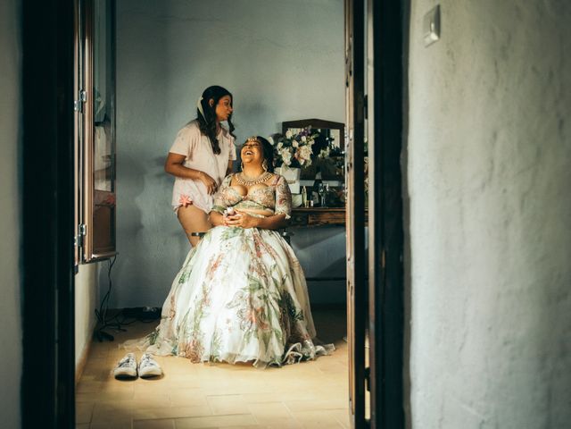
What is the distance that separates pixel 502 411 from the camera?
55.0 inches

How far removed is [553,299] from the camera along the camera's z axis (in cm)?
121

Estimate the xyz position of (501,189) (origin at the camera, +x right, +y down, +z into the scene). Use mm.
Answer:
(488, -57, 1400)

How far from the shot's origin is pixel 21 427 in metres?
1.75

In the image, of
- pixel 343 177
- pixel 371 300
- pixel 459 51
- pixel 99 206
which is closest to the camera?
pixel 459 51

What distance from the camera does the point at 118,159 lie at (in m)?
5.17

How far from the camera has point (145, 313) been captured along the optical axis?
16.3 ft

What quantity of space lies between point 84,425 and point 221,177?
256cm

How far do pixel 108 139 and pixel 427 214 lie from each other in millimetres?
2423

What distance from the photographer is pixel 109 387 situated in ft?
9.98

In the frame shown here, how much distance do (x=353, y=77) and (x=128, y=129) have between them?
3.42 meters

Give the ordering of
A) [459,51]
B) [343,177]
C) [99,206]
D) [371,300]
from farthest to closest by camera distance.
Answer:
[343,177] > [99,206] > [371,300] > [459,51]

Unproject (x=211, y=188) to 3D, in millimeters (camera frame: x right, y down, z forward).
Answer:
(-543, -194, 4578)

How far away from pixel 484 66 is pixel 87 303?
3.14 m

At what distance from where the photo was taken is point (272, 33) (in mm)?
5492

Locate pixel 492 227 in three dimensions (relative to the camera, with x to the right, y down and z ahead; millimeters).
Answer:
(480, 30, 1438)

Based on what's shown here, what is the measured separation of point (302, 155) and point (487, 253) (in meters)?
3.71

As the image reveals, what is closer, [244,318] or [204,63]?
[244,318]

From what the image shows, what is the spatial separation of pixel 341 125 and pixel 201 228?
1728 mm

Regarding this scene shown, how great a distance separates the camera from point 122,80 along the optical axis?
5.18 m

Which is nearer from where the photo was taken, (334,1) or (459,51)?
(459,51)

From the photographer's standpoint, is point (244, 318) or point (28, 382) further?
point (244, 318)

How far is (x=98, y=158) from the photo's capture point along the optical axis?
3.34 m
